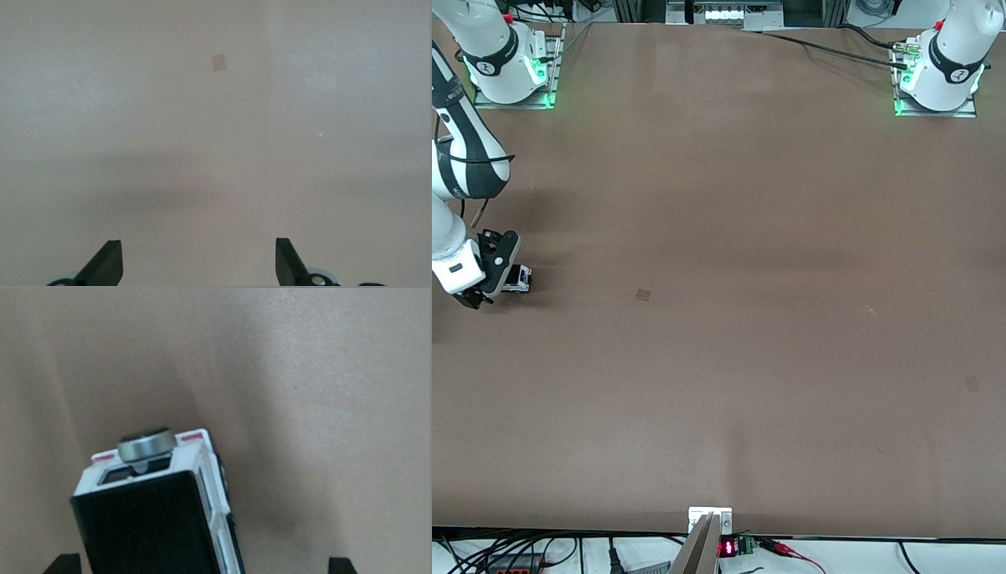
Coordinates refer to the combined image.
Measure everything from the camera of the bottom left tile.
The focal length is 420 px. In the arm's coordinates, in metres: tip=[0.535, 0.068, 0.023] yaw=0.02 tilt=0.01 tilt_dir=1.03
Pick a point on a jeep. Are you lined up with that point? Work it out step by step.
Jeep: pixel (169, 571)
Where the gripper would land: (209, 567)
Error right in the picture ≈ -0.011 m
Error up in the picture ≈ 0.013 m
Picture right, in the arm's axes = (cos(yaw), sin(yaw)) = (cos(0.02), sin(0.02)) = (1.000, 0.020)
Picture up, in the arm's axes = (-sin(yaw), cos(yaw)) = (-0.020, 1.000)
Move = error right × picture right + error up × picture up = -0.011 × (1.000, 0.020) + 0.013 × (-0.020, 1.000) = (-0.011, 0.013) m
Goal = tip + move = (0.535, 0.068) + (-0.011, 0.013) = (0.524, 0.081) m
Distance to move = √((-0.011)² + 0.013²) = 0.017 m
Lined up (within 0.02 m)? 0.017 < 0.02, so yes
